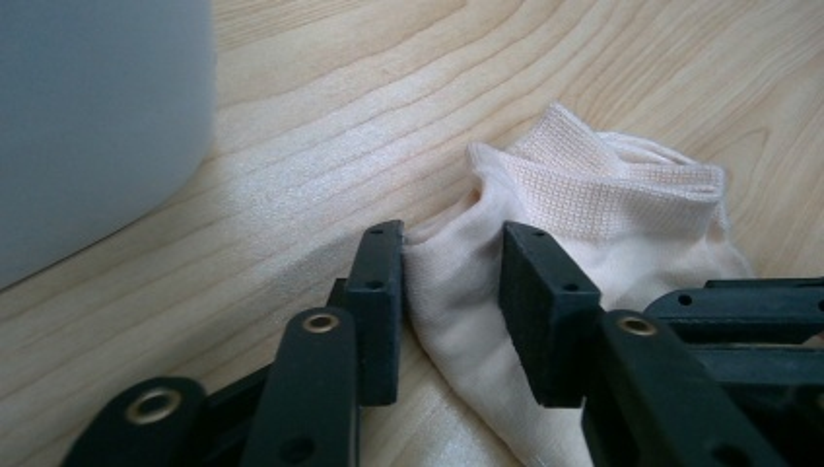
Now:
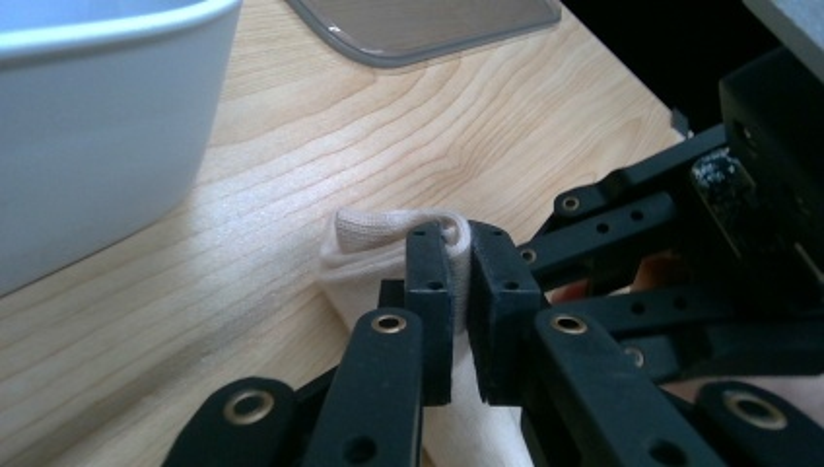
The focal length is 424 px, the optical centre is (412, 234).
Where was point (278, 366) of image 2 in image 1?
hidden
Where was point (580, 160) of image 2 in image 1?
[745, 110]
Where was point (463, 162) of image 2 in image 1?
[579, 117]
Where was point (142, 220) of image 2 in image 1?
[132, 211]
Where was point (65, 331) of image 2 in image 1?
[31, 361]
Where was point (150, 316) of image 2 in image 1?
[142, 339]
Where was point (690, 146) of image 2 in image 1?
moved
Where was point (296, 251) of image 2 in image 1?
[341, 248]
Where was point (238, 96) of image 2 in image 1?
[279, 31]
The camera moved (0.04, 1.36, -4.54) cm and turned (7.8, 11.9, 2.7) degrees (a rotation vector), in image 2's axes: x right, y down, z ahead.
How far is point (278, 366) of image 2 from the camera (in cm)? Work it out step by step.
Match in image 1: hidden, so can't triangulate
Depth by eye ≈ 12.6 cm
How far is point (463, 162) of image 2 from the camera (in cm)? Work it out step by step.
Match in image 1: (579, 117)
Lens distortion: small
Without the rotation = (579, 117) rotated by (-7.8, -11.9, -2.7) degrees = (477, 177)
Parallax in y = 177 - 162 = 15 px
Pixels from centre = 177 - 234 = -57 px
Depth = (focal length · move down - pixels from centre · move ahead) / parallax = (424 · 1.36 - (-57) · (-4.54)) / 15 = (576.64 - 258.78) / 15 = 317.86 / 15 = 21.2 cm
